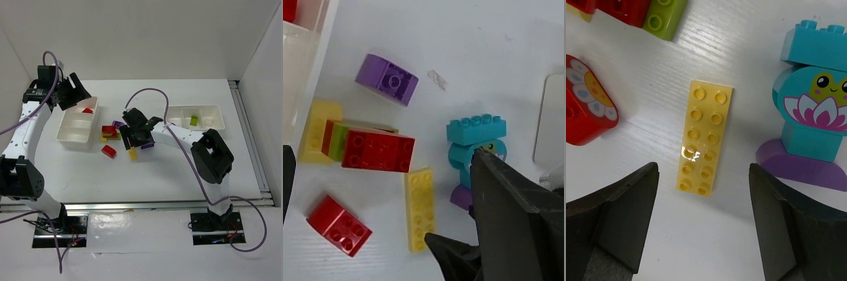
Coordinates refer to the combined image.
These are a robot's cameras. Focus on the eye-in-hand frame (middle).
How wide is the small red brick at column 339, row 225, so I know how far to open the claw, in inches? 1.3 inches.
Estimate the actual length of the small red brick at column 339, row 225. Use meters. 0.060 meters.
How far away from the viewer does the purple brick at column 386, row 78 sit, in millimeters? 393 millimeters.
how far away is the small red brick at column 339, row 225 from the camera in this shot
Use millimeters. 367 millimeters.
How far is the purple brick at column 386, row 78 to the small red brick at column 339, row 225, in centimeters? 14.8 centimeters.
